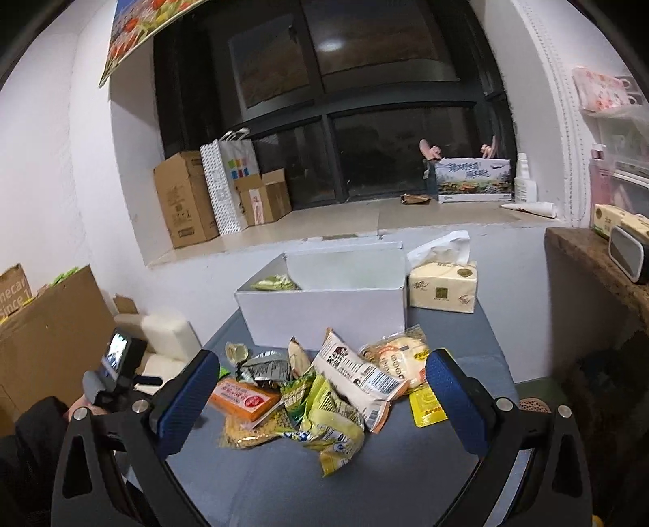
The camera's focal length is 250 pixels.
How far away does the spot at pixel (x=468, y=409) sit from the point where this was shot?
Roughly 0.068m.

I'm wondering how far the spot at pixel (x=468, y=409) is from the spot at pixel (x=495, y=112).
Around 1.191m, point to point.

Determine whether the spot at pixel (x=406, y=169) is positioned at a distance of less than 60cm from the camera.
No.

